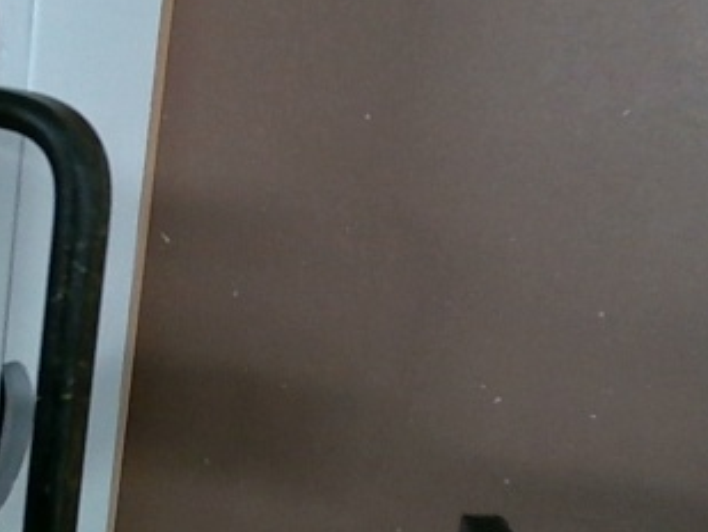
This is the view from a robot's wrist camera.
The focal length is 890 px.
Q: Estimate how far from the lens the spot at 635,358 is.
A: 0.311 metres
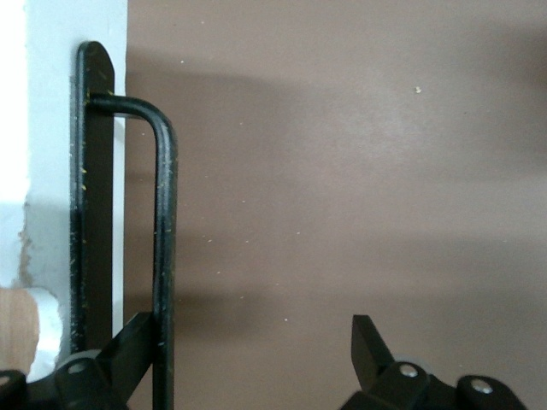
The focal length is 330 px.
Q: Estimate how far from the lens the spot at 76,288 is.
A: 0.135 metres
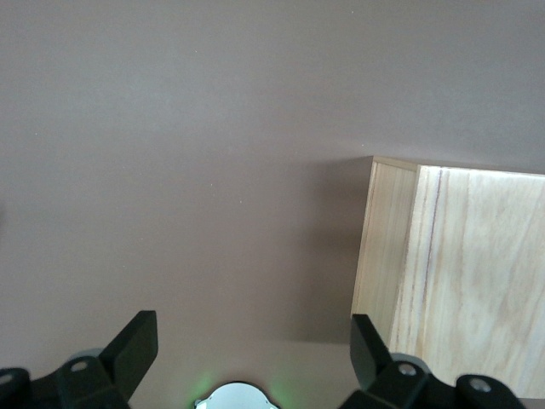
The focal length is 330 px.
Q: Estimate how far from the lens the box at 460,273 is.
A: 0.464 metres
